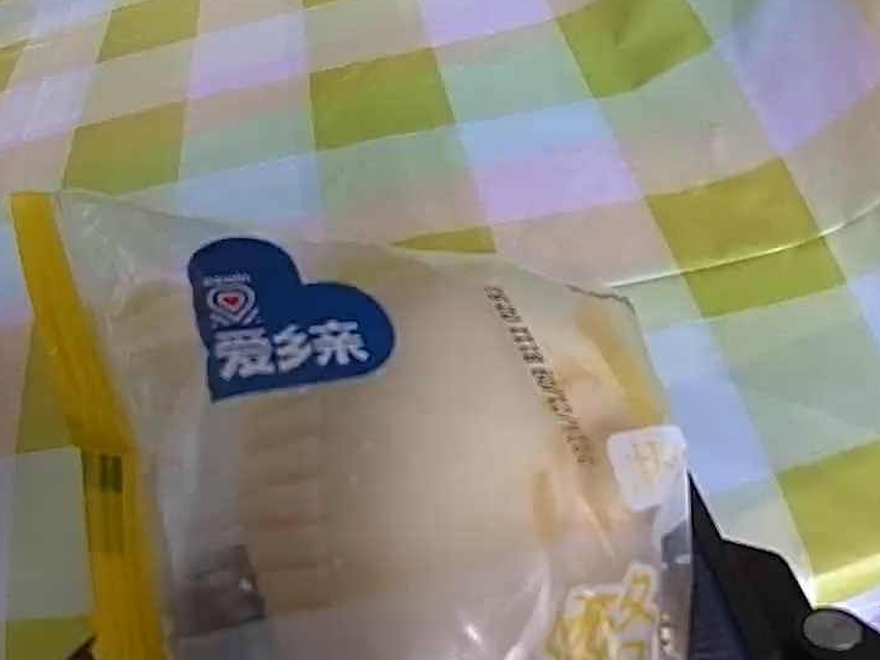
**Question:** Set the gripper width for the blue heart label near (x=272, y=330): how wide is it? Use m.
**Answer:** About 0.019 m

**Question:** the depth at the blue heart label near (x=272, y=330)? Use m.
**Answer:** About 0.077 m

